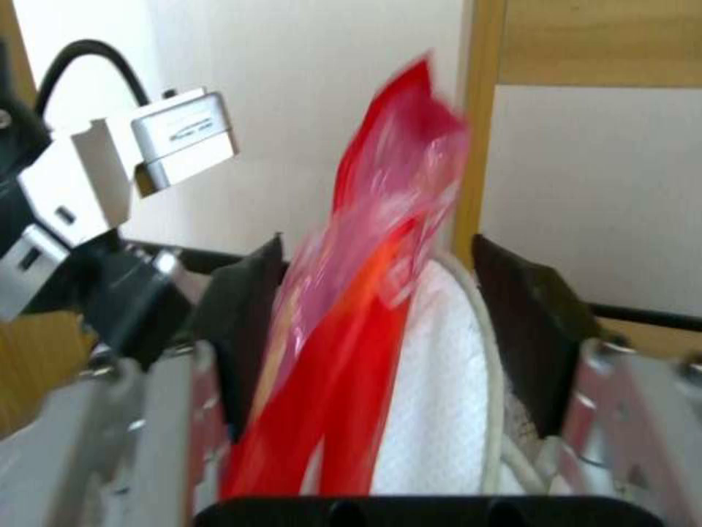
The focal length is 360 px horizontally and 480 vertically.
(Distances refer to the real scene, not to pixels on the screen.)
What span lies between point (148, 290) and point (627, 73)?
0.238 m

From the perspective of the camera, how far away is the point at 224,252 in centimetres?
87.2

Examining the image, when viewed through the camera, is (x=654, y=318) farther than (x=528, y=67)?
Yes

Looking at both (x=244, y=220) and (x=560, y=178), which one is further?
(x=244, y=220)

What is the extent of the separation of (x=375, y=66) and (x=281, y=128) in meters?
0.217

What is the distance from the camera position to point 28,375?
56.1 centimetres

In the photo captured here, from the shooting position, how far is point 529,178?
66.2 centimetres

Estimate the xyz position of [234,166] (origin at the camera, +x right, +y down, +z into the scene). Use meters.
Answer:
(-0.269, -0.163, 0.788)

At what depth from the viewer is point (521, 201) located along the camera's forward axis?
2.241 feet

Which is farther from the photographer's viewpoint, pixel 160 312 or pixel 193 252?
pixel 193 252

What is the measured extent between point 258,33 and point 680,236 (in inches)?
33.01

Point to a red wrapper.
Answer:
(365, 293)

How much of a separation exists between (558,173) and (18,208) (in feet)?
2.411

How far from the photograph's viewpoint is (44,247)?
0.125 meters

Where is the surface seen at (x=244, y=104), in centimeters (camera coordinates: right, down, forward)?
(-23.0, -25.0, 73.6)

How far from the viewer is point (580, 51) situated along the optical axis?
0.602 feet

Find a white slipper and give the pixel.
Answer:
[439, 380]

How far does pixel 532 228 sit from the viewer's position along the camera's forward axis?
698mm

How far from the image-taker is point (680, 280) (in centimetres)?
66.7
